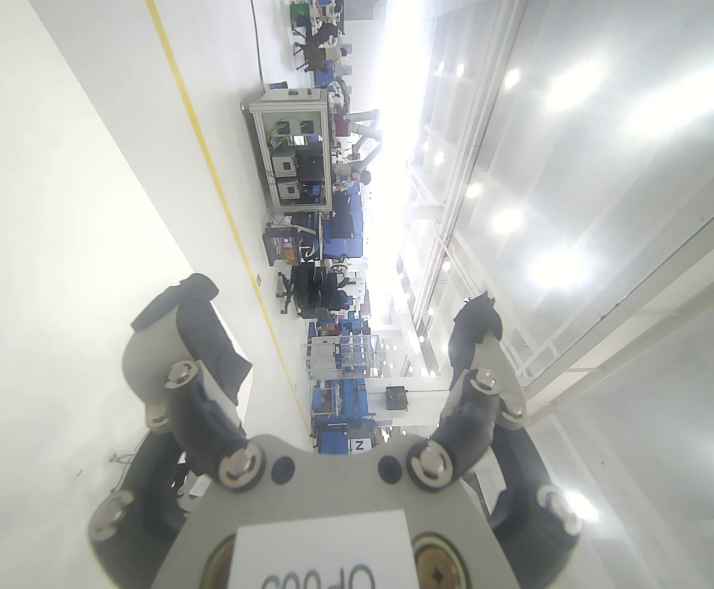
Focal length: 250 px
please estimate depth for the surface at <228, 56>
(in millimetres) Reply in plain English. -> The estimated depth of the surface at <228, 56> from the camera is 2378 mm.
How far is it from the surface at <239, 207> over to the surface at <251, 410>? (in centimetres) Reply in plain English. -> Measured in 3D, the distance from the surface at <239, 207> to the surface at <251, 410> is 214 cm.
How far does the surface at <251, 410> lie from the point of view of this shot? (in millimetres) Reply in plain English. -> The surface at <251, 410> lies at roughly 2676 mm from the camera.
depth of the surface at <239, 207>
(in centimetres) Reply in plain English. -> In this image, the depth of the surface at <239, 207> is roughly 253 cm.
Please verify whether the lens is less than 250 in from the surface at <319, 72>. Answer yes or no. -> yes
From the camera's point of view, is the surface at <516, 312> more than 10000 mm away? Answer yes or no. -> no
